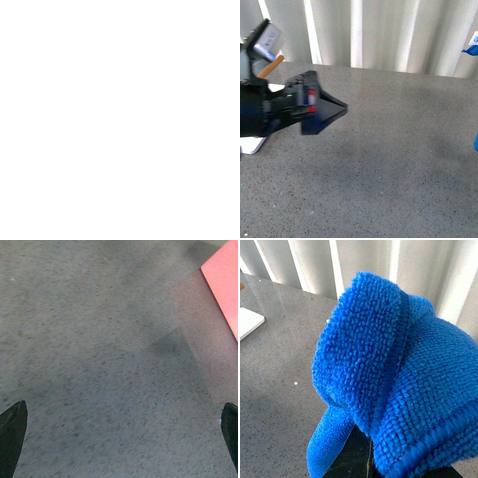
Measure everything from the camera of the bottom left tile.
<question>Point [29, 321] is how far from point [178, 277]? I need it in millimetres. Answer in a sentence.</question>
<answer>The distance from point [178, 277] to point [29, 321] is 351 millimetres.</answer>
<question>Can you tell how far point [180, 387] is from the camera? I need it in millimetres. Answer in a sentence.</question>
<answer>From the viewpoint of this photo, point [180, 387] is 354 millimetres away.</answer>
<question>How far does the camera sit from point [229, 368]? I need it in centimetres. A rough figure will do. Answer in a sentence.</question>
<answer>The distance between the lens and point [229, 368] is 46 centimetres.</answer>
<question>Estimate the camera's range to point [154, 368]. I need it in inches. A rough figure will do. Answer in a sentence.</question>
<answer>Along the camera's viewing axis, point [154, 368] is 13 inches out.</answer>
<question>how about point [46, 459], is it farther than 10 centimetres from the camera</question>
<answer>yes</answer>
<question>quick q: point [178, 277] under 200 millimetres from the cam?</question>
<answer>no</answer>
